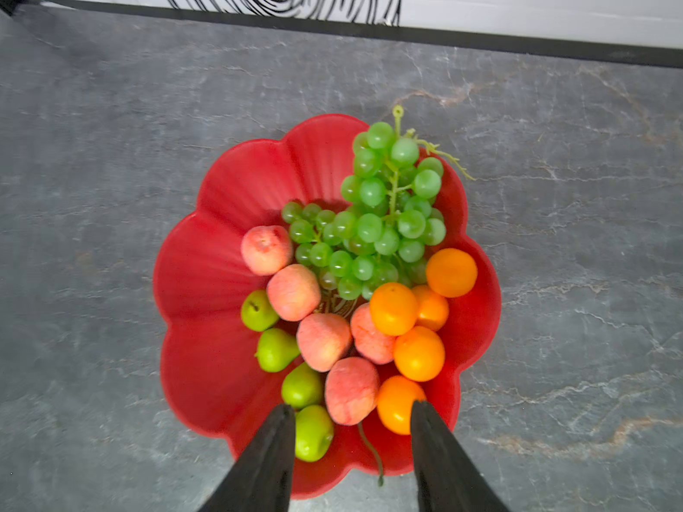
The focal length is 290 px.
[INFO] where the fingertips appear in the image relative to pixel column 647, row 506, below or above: above
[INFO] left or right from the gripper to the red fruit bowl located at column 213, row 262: left
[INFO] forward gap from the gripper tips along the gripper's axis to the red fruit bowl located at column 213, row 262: 0.159 metres
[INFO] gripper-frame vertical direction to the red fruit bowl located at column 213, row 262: down
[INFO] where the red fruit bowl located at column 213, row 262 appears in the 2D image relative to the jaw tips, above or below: above
